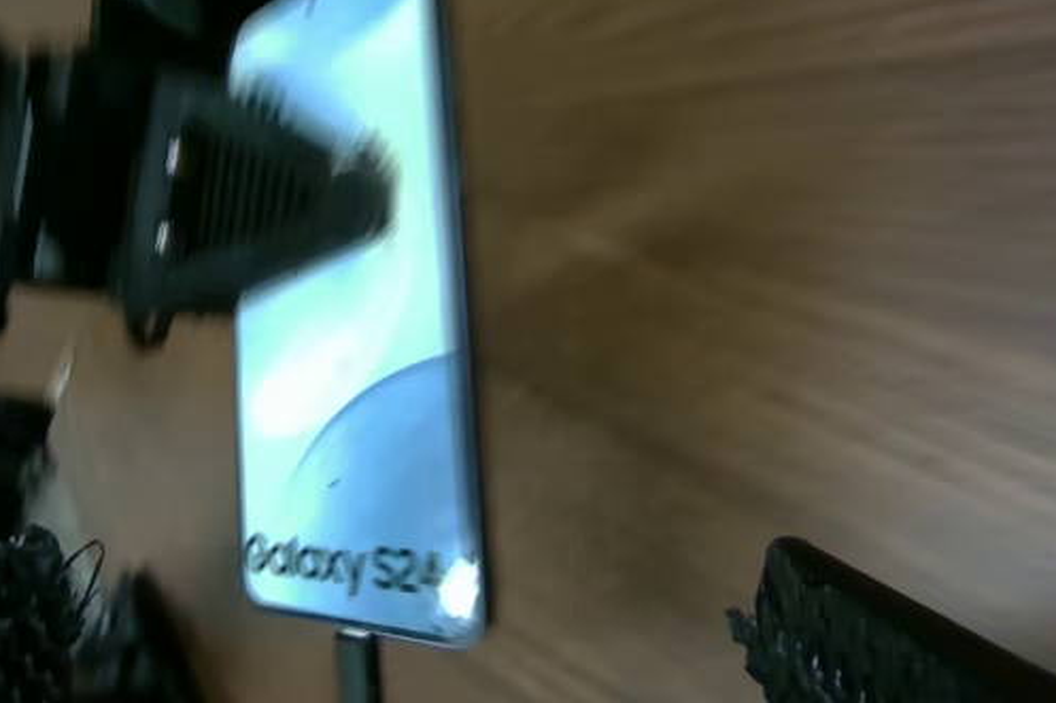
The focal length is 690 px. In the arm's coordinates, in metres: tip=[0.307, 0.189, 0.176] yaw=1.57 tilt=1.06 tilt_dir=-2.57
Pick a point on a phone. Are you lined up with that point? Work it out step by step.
Phone: pixel (360, 466)
Where the gripper would land, going straight down: (834, 589)
Gap right in the picture: about -0.048 m
Gap up in the picture: about 0.024 m
Picture right, in the arm's axes = (cos(yaw), sin(yaw)) = (cos(1.57), sin(1.57)) = (0.001, 1.000)
Picture up, in the arm's axes = (-sin(yaw), cos(yaw)) = (-1.000, 0.001)
Move = gap right * picture right + gap up * picture up = -0.048 * (0.001, 1.000) + 0.024 * (-1.000, 0.001) = (-0.024, -0.048) m
New position = tip + move = (0.307, 0.189) + (-0.024, -0.048) = (0.283, 0.141) m
Distance to move = sqrt((-0.024)^2 + (-0.048)^2) = 0.054 m
Lined up (within 0.02 m)? 0.054 >= 0.02, so no
